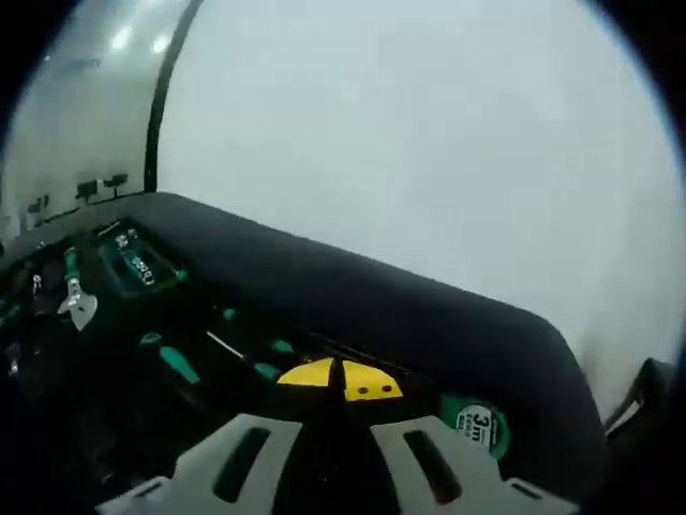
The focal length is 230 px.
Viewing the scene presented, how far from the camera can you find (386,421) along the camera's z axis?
0.198 feet

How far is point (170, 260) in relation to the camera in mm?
194

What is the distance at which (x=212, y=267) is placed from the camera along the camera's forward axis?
21.1 centimetres

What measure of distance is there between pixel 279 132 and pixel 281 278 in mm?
307

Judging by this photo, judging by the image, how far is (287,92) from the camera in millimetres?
348

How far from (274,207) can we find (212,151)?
0.256m

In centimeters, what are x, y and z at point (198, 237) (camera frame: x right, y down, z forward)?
(-20.5, -2.6, 28.0)

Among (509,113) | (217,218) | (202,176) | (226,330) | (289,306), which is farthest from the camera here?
(202,176)

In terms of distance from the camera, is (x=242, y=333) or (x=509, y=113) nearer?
(x=242, y=333)

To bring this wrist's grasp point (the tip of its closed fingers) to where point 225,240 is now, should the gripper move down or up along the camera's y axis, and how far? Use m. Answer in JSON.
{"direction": "up", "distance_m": 0.077}

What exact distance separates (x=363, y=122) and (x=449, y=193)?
6.95 inches

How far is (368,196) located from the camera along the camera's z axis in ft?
1.183

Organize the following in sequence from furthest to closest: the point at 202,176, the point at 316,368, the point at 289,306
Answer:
the point at 202,176 → the point at 289,306 → the point at 316,368

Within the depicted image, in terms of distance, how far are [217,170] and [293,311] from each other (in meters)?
0.477

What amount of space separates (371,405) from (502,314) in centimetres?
28.9

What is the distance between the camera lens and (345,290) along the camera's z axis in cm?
24.4

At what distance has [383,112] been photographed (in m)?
0.303

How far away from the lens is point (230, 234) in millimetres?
336

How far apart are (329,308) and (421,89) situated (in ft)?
1.118

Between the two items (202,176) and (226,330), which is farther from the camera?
(202,176)

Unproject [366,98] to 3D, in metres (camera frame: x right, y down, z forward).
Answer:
(0.041, -0.258, 0.304)

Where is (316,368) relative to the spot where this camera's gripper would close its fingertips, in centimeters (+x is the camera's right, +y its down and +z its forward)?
(-2.2, -0.5, -3.5)

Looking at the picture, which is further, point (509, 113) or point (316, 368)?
point (509, 113)

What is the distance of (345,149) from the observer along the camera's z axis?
34.8 cm

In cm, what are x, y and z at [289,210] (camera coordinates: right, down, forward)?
(-9.9, -8.7, 42.7)

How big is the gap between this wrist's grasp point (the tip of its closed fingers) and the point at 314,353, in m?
0.031

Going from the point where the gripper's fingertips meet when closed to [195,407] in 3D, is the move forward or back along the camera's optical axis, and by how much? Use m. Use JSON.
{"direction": "back", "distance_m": 0.052}
